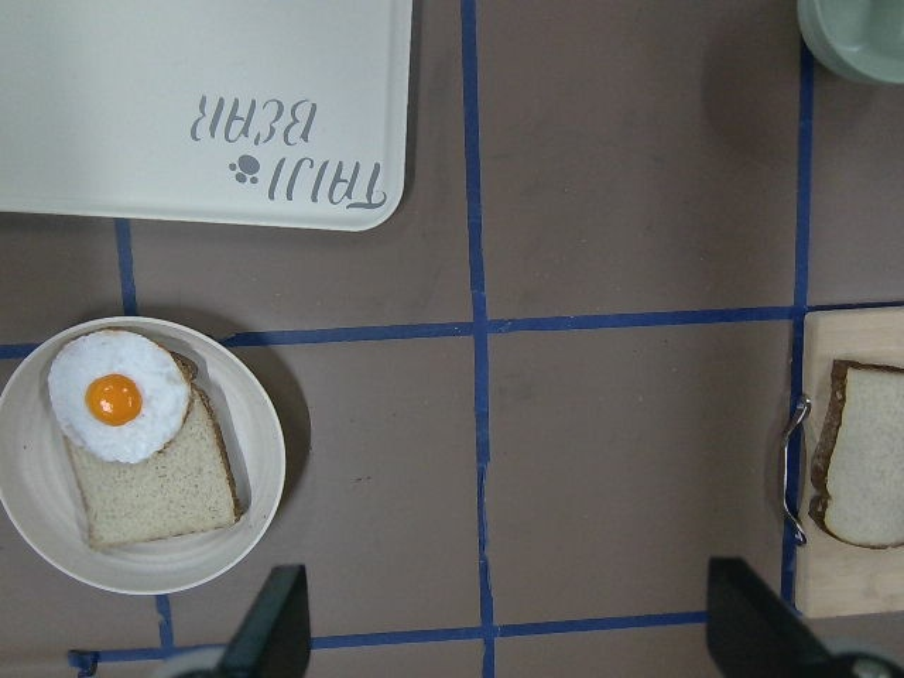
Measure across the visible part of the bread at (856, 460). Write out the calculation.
Actual span ≈ 13.7 cm
Edges: (856, 363), (856, 544)
Span in the image = 544 - 363 = 181 px
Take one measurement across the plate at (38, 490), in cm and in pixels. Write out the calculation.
Actual span ≈ 19.7 cm
Edges: (142, 318), (142, 593)
Span in the image = 593 - 318 = 275 px
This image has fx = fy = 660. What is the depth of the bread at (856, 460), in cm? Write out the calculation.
Distance = focal length * actual span / span in the image = 660 * 13.7 / 181 = 50.0 cm
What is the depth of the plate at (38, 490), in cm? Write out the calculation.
Distance = focal length * actual span / span in the image = 660 * 19.7 / 275 = 47.3 cm
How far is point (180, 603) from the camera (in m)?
0.50
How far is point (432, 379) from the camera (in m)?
0.48
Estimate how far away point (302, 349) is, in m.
0.47
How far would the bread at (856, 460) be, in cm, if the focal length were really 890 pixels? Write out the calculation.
Distance = focal length * actual span / span in the image = 890 * 13.7 / 181 = 67.4 cm
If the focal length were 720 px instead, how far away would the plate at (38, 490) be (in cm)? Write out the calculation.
Distance = focal length * actual span / span in the image = 720 * 19.7 / 275 = 51.6 cm
